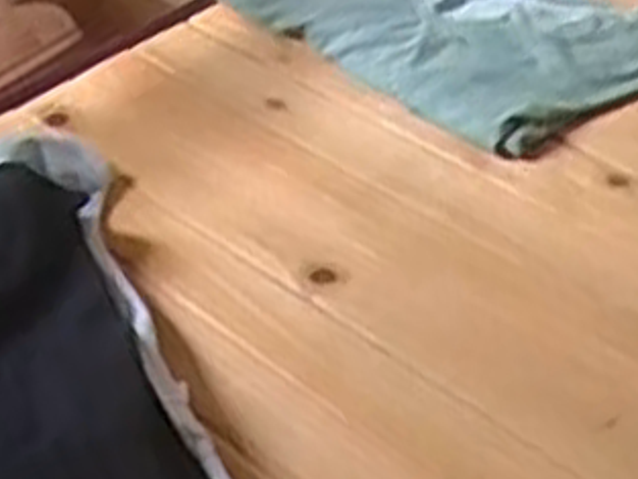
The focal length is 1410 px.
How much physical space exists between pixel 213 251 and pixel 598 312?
0.732 ft

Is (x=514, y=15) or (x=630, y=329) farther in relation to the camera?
(x=514, y=15)

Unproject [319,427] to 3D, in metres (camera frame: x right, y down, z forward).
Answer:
(0.000, 0.094, 0.710)

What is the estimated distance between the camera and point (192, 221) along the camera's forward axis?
0.844 meters

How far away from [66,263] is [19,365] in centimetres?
9.1

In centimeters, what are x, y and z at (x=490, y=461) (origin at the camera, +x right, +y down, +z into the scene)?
(8.2, 10.6, 68.1)

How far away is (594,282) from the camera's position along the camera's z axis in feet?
2.574

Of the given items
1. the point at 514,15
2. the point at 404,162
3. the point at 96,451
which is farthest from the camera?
the point at 514,15

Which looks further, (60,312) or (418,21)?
(418,21)

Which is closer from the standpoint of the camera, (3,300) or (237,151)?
(3,300)

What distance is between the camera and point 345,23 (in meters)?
0.973

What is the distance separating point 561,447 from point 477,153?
0.815 feet

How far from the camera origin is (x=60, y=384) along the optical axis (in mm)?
672

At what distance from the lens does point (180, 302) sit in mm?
785

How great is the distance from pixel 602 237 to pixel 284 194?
0.625ft

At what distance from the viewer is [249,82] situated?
961 mm

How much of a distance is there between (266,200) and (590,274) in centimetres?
19.9

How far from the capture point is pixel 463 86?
2.981 ft

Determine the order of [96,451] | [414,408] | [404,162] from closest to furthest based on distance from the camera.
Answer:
1. [96,451]
2. [414,408]
3. [404,162]

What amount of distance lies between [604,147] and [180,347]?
0.304m

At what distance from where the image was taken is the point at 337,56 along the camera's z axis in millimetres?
960

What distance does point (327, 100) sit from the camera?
0.934 meters

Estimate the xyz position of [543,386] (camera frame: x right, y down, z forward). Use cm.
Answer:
(11.4, 7.4, 71.9)
